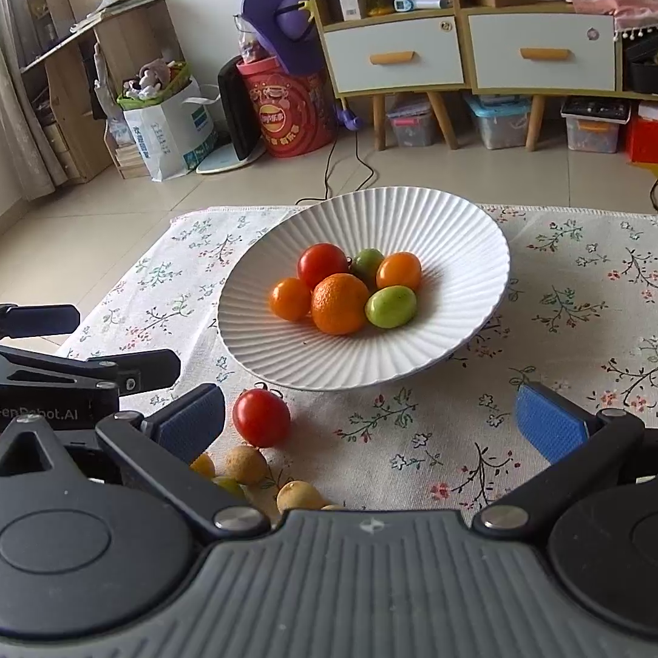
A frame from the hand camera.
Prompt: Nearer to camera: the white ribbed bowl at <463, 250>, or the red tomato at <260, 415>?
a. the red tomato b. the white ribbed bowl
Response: a. the red tomato

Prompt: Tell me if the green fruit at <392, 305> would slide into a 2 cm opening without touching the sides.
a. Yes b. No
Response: b. No

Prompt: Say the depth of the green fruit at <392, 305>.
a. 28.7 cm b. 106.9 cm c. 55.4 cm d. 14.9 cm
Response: a. 28.7 cm

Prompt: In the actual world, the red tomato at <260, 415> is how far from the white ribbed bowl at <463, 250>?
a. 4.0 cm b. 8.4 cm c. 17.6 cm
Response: c. 17.6 cm

